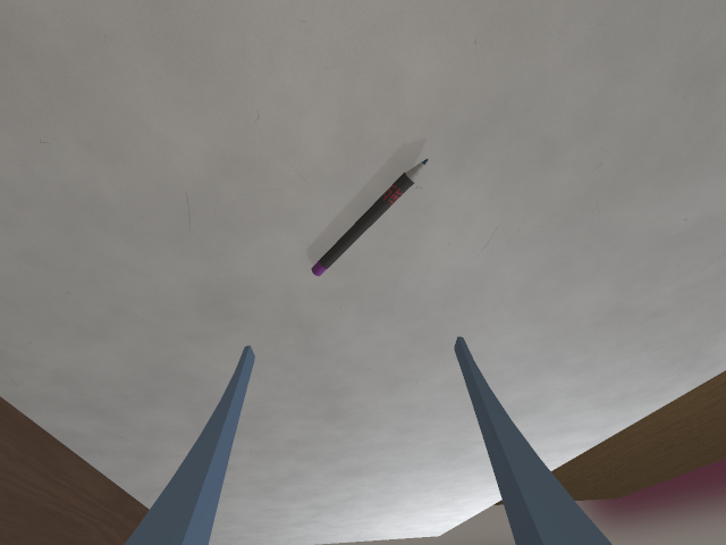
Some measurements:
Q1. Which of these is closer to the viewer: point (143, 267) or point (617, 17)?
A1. point (617, 17)

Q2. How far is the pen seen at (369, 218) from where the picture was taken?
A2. 16.7 cm

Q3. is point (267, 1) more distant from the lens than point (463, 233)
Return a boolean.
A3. false

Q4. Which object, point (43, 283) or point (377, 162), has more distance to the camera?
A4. point (43, 283)

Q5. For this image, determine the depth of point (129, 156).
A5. 14.4 cm

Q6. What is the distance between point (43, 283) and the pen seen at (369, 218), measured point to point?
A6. 22.1 cm

